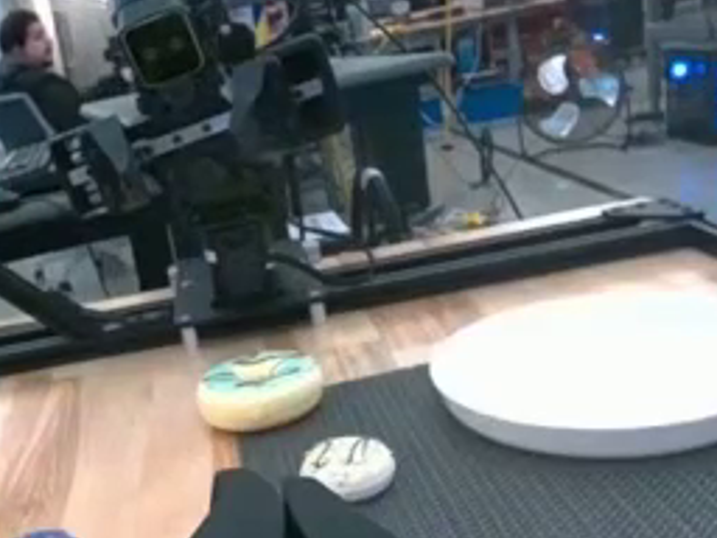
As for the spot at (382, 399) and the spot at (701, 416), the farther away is the spot at (382, 399).
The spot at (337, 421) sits 0.560 meters from the camera.
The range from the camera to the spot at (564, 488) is 0.453 meters.
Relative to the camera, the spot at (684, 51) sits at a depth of 3.921 meters.
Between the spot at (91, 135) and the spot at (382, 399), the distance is 0.247 meters.
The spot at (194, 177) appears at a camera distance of 0.626 meters.
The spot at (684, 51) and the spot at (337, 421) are 3.706 meters apart.
